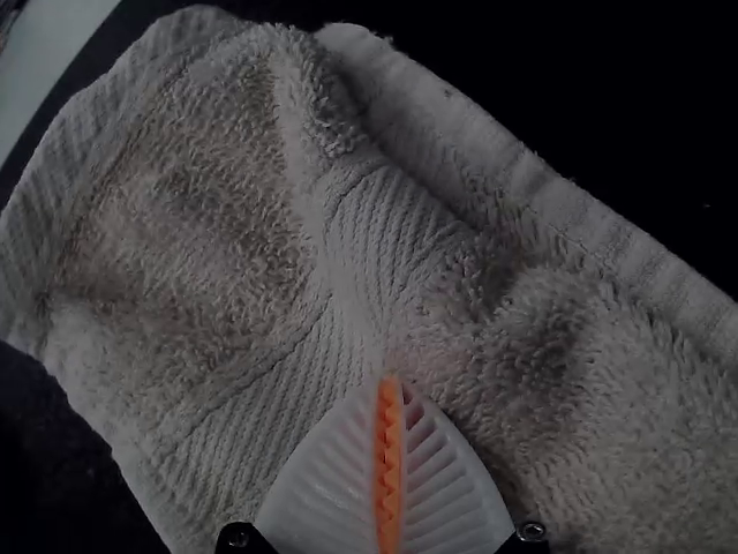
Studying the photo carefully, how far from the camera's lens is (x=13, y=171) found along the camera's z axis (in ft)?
1.118

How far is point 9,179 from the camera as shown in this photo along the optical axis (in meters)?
0.338

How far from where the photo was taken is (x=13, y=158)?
35.2cm

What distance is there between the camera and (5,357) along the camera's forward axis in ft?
0.828
